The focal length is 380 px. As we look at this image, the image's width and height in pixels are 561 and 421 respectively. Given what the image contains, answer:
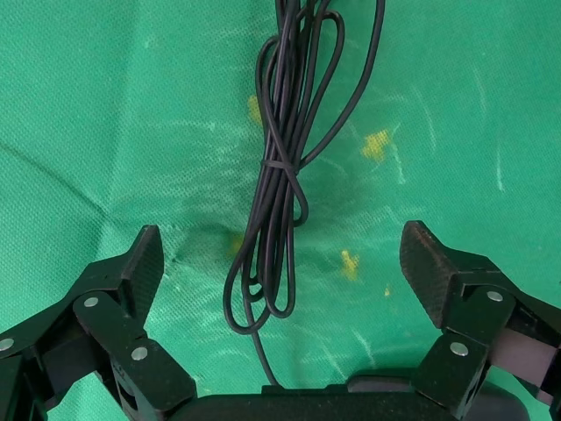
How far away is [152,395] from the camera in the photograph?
7.0 centimetres

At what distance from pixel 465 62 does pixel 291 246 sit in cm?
11.8

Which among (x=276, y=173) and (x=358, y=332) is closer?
(x=276, y=173)

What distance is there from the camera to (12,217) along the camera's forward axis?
138 mm

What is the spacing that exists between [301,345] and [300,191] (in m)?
0.080

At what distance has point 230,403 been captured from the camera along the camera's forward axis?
67mm

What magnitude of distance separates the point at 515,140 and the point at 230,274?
0.512ft

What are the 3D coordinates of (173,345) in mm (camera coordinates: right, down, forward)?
(-47, 60, 165)

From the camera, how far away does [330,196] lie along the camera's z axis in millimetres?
174

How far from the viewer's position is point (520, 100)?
0.634 feet

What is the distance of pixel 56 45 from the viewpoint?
0.132 m

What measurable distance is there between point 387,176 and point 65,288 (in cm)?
14.7

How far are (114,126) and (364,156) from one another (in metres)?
0.106

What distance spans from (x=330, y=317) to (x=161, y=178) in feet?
0.338

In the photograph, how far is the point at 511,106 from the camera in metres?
0.192

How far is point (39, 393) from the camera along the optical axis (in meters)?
0.086

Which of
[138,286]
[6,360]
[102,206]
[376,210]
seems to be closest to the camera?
[6,360]

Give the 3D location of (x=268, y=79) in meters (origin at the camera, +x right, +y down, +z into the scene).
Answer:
(-0.005, -0.050, 0.148)

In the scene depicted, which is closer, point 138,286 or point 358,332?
point 138,286

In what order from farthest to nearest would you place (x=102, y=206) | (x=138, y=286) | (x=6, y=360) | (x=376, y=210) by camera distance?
(x=376, y=210), (x=102, y=206), (x=138, y=286), (x=6, y=360)

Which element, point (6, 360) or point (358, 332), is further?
point (358, 332)

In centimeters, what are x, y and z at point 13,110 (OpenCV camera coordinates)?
(-9.6, -3.6, 13.2)

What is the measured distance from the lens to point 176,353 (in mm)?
166
